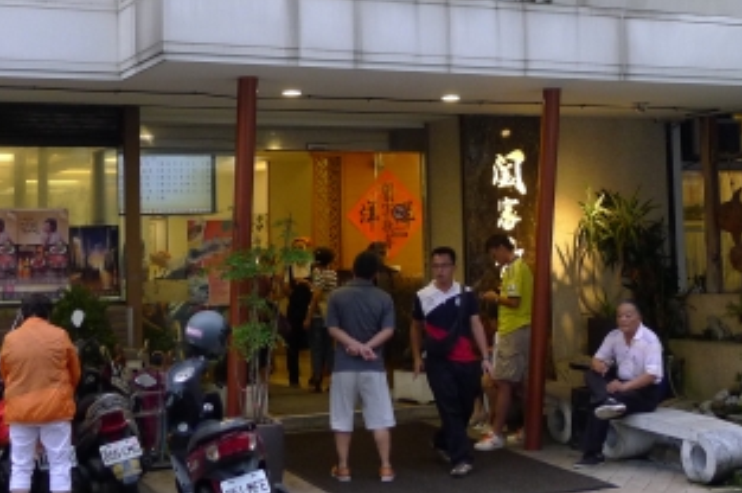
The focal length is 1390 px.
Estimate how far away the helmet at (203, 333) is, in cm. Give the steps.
Opposite edges: (209, 309), (209, 358)
Real span ≈ 30.9 cm
Span in the image = 358 - 309 = 49 px
Distance = focal length × real span / span in the image = 1390 × 30.9 / 49 = 876.6 cm
